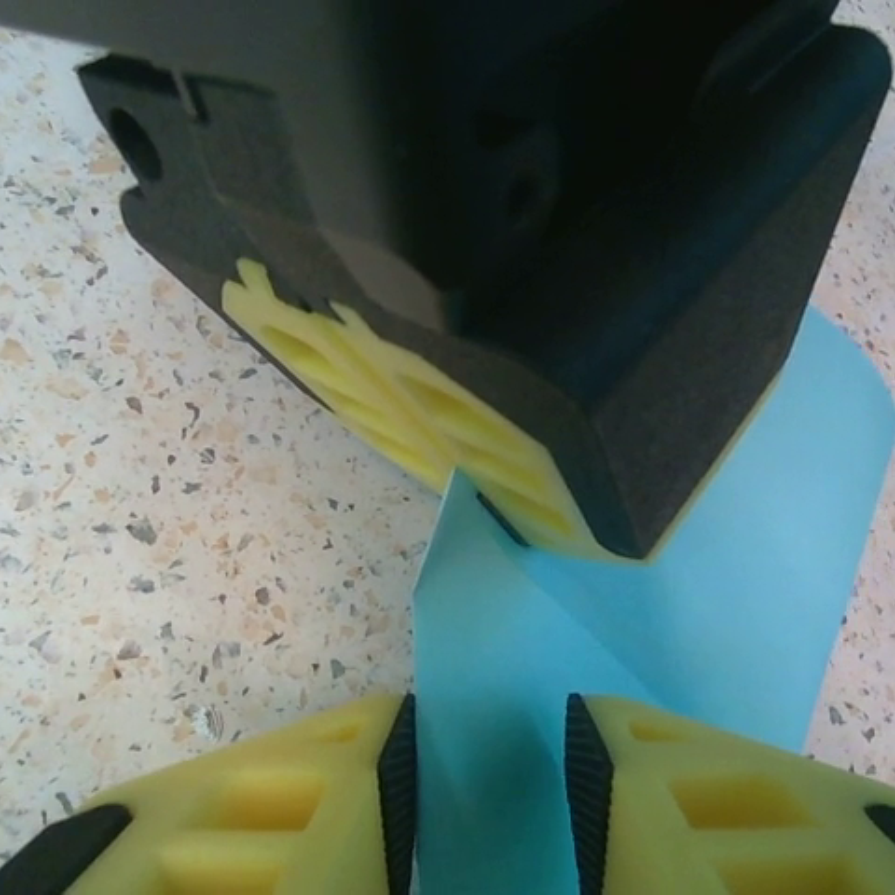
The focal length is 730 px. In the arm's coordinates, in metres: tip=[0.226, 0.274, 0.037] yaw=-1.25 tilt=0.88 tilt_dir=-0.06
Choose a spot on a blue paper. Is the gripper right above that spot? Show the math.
Blue paper: pixel (715, 633)
Where the gripper would land: (451, 724)
Offset right in the picture ≈ 0.059 m
Offset up in the picture ≈ 0.016 m
Picture right, in the arm's axes = (cos(yaw), sin(yaw)) = (cos(-1.25), sin(-1.25)) = (0.315, -0.949)
Picture up, in the arm's axes = (-sin(yaw), cos(yaw)) = (0.949, 0.315)
Move = offset right × picture right + offset up × picture up = 0.059 × (0.315, -0.949) + 0.016 × (0.949, 0.315) = (0.034, -0.051) m
New position = tip + move = (0.226, 0.274) + (0.034, -0.051) = (0.260, 0.223) m
Length of the move = √(0.034² + (-0.051)²) = 0.061 m
Lined up (within 0.02 m)? 0.061 ≥ 0.02, so no
